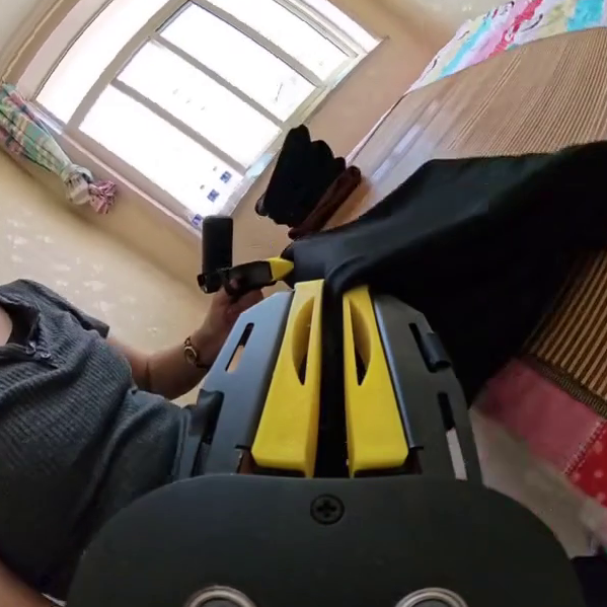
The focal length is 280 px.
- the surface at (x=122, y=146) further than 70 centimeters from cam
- Yes.
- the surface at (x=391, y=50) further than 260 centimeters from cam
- No.
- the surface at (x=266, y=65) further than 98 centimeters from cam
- Yes.
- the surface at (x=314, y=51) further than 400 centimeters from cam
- No.
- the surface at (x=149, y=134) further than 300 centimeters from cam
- No.
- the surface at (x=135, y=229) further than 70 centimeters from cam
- Yes.
